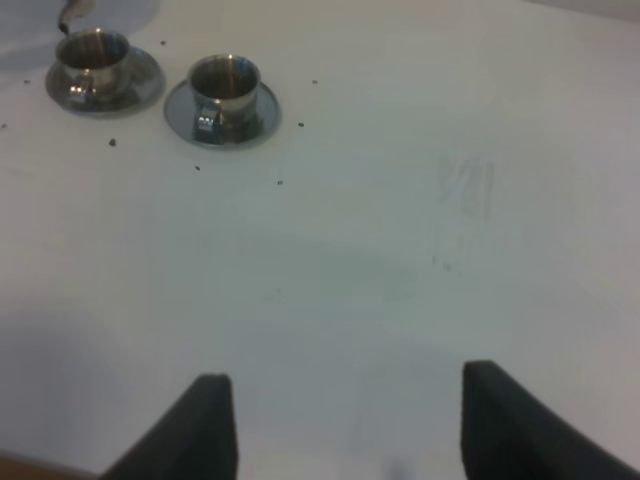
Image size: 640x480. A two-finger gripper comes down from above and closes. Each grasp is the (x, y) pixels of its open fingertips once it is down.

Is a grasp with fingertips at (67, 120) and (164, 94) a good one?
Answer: No

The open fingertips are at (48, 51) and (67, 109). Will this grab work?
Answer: No

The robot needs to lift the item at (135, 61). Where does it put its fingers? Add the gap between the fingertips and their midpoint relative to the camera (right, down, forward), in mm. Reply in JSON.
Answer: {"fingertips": [[59, 104], [155, 80]], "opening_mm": 84, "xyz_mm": [-187, -131, 539]}

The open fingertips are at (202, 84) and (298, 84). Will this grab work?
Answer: No

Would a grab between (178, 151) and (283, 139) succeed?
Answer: No

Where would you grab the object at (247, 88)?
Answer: [[174, 97], [272, 93]]

